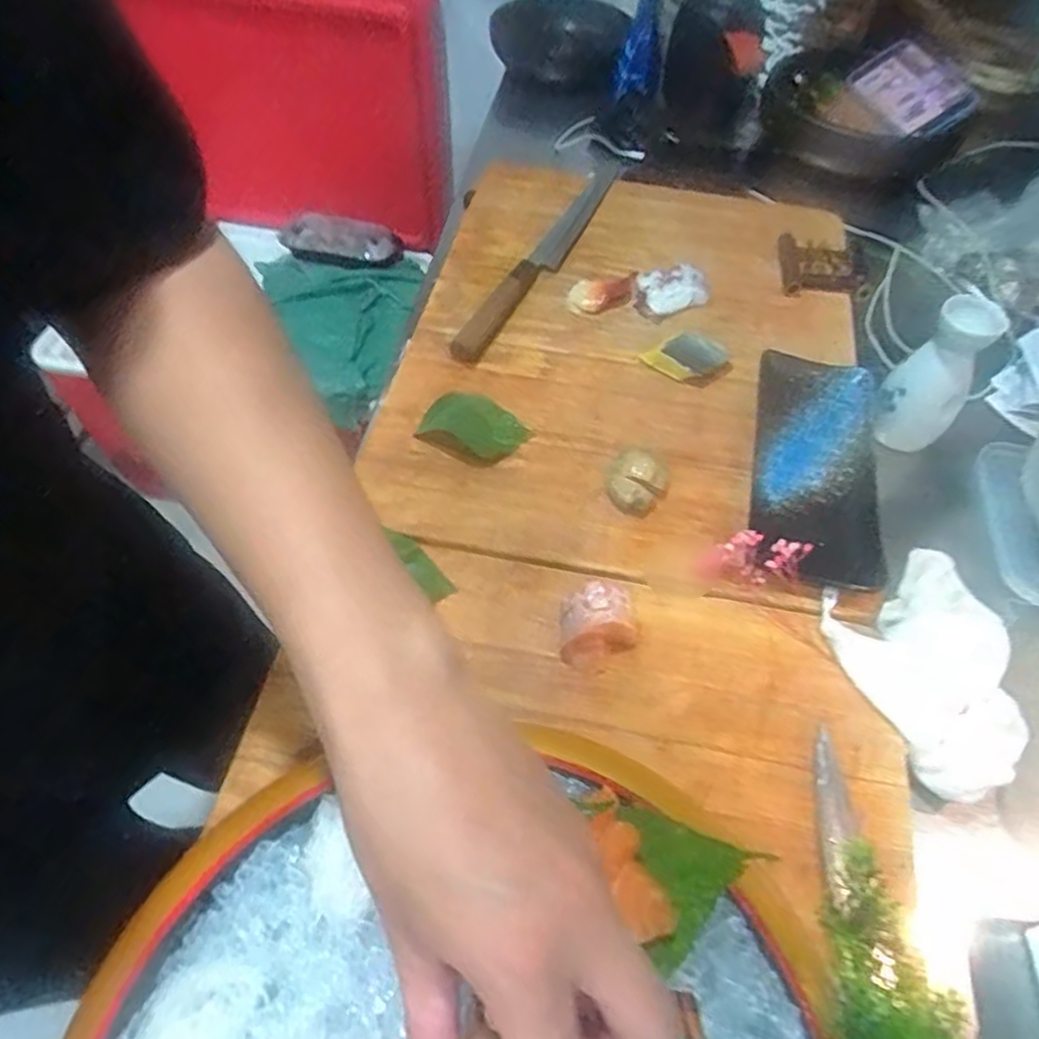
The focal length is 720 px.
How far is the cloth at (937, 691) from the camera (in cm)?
46.2
